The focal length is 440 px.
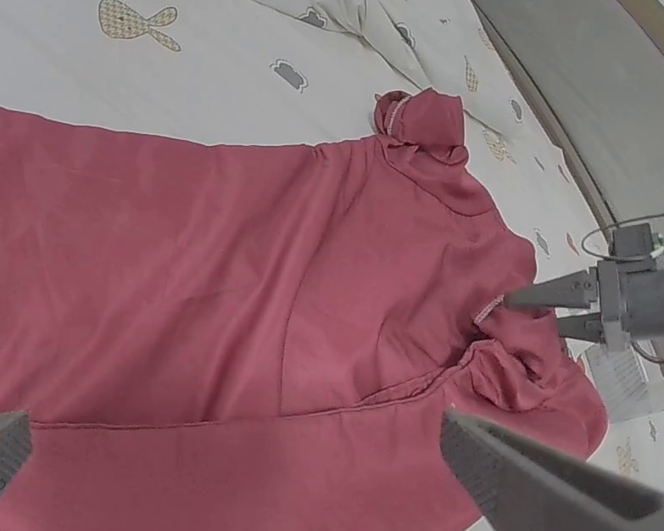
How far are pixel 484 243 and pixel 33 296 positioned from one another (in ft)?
1.38

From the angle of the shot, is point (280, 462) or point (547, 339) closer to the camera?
point (280, 462)

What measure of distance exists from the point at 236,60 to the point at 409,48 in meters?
0.31

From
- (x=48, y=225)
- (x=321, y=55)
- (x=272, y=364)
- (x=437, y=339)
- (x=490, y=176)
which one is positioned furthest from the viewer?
(x=490, y=176)

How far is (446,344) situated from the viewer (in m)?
0.40

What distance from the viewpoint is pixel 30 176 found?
0.698ft

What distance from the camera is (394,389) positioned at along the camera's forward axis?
32.6 centimetres

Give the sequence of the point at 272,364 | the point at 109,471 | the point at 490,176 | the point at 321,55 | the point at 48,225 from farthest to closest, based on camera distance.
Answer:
the point at 490,176 > the point at 321,55 > the point at 272,364 > the point at 48,225 > the point at 109,471

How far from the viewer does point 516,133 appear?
2.488 ft

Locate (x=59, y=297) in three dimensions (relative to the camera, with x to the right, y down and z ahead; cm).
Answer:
(-14.1, 2.1, 20.4)

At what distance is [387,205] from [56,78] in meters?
0.31

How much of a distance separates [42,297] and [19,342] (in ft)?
0.09

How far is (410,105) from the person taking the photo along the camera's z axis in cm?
45.4

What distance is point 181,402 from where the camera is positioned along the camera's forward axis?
0.748 feet

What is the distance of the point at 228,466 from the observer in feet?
0.72

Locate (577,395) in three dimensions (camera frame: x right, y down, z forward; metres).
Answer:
(0.270, 0.144, 0.463)

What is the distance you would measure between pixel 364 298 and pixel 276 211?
0.309 feet

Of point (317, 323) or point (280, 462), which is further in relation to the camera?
point (317, 323)

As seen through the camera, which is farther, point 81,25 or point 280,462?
point 81,25

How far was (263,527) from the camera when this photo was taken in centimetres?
21.6

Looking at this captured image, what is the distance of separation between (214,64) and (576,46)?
105.0 centimetres

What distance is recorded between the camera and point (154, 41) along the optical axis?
1.100 ft

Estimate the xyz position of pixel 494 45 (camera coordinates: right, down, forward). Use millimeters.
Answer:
(504, -622, 1194)
